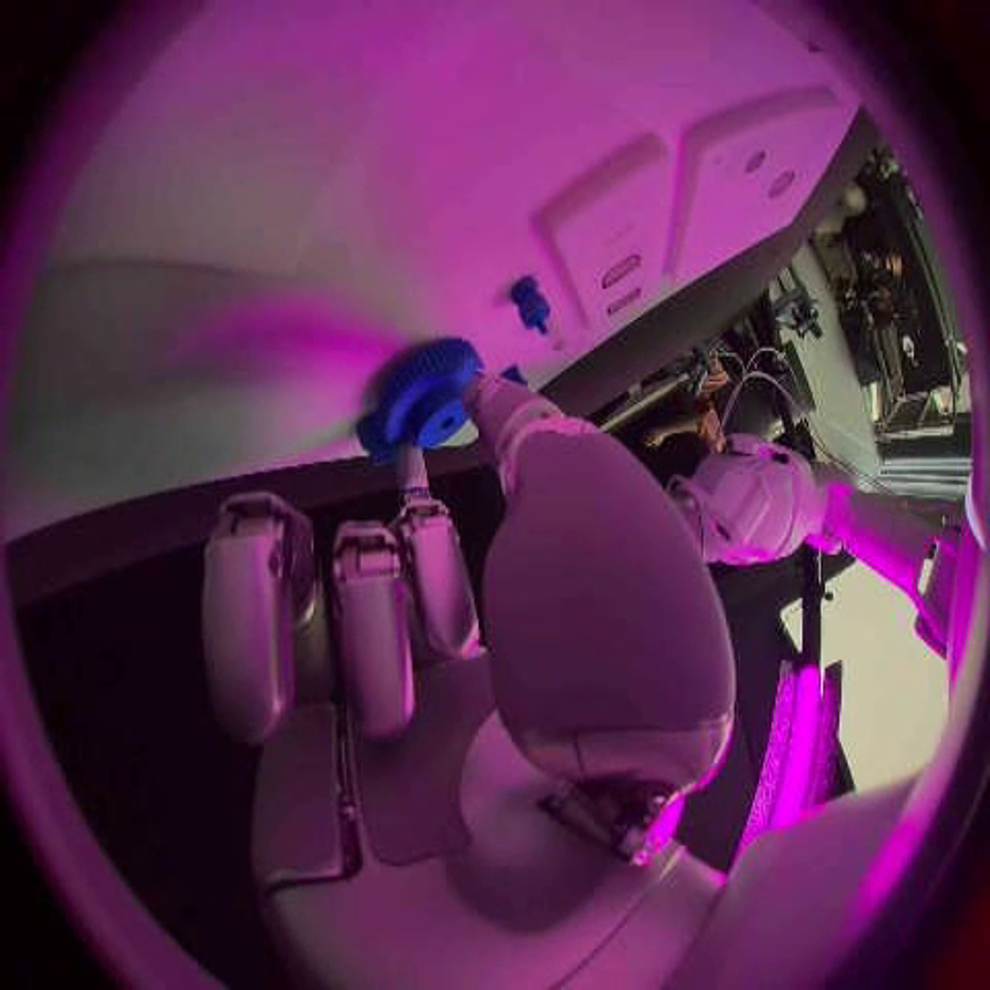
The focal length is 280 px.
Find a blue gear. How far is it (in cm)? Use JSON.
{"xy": [421, 403], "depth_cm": 13.0}
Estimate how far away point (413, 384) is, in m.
0.120
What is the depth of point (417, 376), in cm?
11.9
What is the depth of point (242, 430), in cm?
9.3
